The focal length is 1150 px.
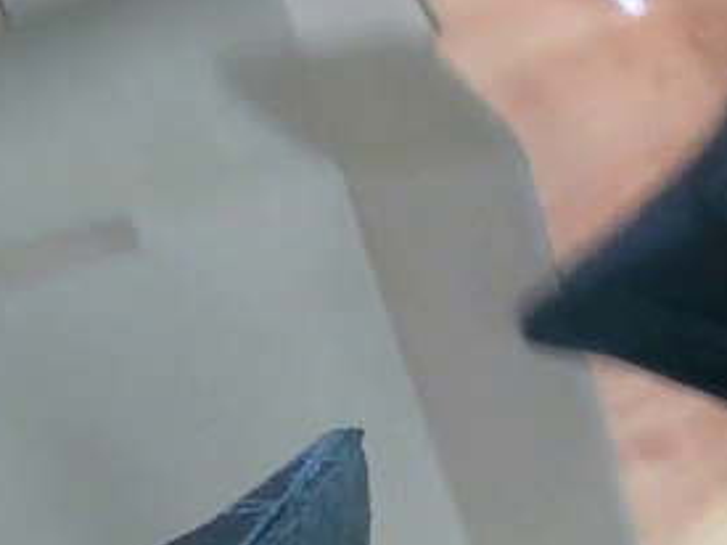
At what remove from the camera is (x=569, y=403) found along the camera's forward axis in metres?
0.36

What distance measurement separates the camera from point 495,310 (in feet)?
1.14

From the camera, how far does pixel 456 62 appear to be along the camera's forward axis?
0.59m

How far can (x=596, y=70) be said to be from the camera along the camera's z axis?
0.61 m

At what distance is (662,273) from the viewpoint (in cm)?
28.8
